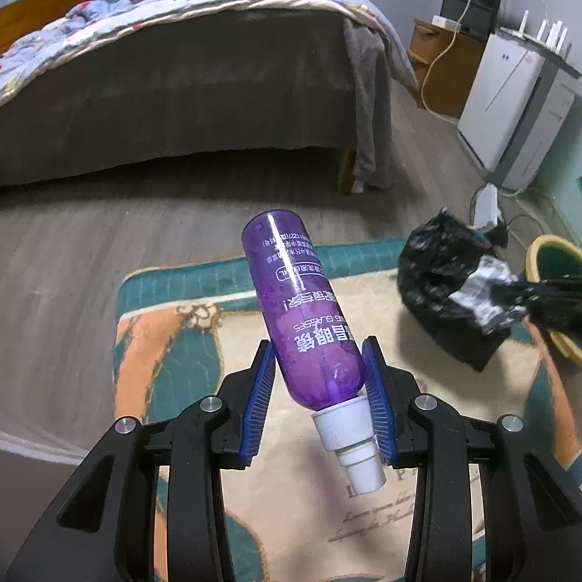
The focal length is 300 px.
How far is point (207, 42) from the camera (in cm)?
46.4
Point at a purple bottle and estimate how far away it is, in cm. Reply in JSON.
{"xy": [315, 349], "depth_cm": 10.1}
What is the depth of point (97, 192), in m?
0.712
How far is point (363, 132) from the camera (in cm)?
57.3
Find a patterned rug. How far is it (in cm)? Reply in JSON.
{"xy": [190, 325], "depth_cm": 28.2}
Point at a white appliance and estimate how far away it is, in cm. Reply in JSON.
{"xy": [524, 89], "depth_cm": 65.5}
